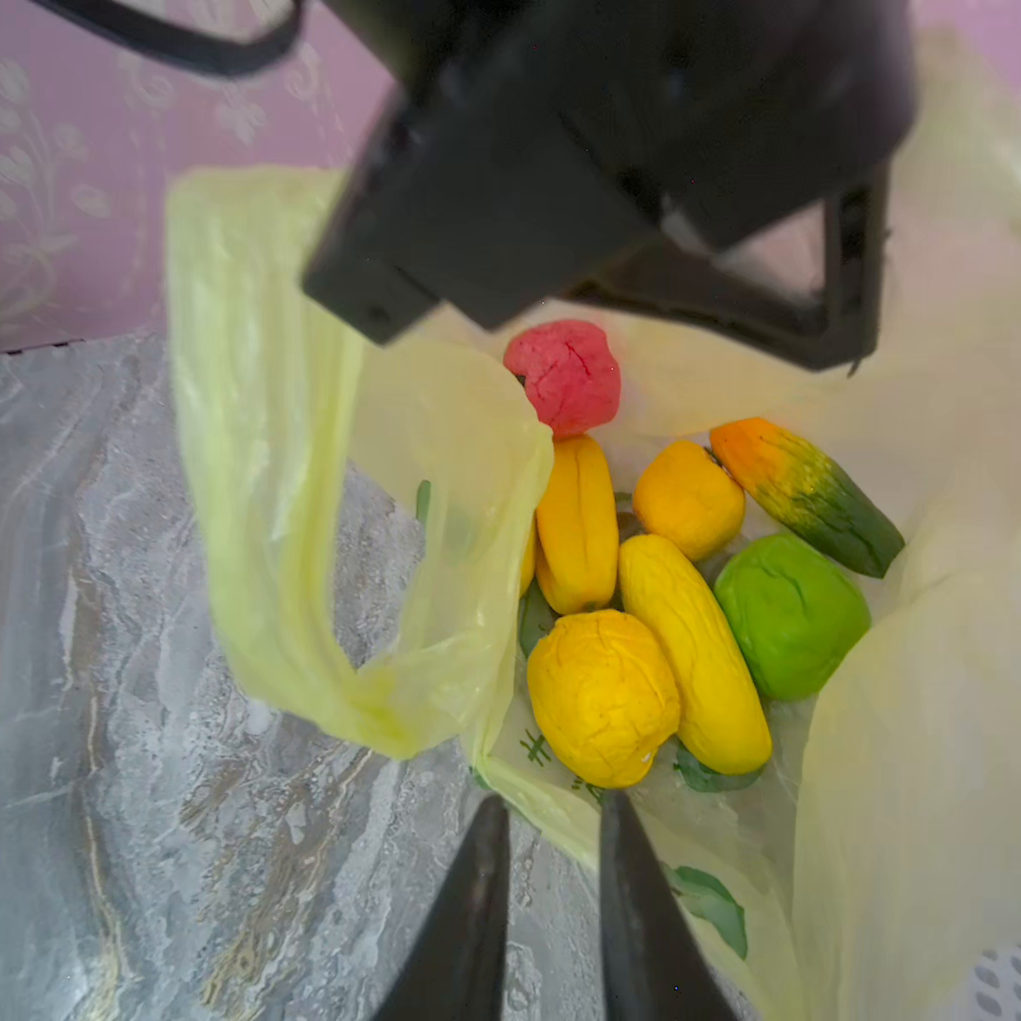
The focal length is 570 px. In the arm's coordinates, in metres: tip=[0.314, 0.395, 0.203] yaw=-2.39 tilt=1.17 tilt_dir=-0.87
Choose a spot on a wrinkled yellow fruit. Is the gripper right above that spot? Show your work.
Wrinkled yellow fruit: pixel (601, 675)
Going straight down, the gripper lands at: (489, 943)
Gap right in the image ≈ 0.041 m
Gap up in the image ≈ 0.086 m
Image right, in the arm's axes = (cos(yaw), sin(yaw)) = (cos(-2.39), sin(-2.39)) = (-0.731, -0.683)
Image up, in the arm's axes = (-sin(yaw), cos(yaw)) = (0.683, -0.731)
Move = gap right * image right + gap up * image up = 0.041 * (-0.731, -0.683) + 0.086 * (0.683, -0.731) = (0.029, -0.091) m
Goal = tip + move = (0.314, 0.395) + (0.029, -0.091) = (0.343, 0.304) m
Length of the move = sqrt(0.029^2 + (-0.091)^2) = 0.096 m
Lined up (within 0.02 m)? 0.096 >= 0.02, so no
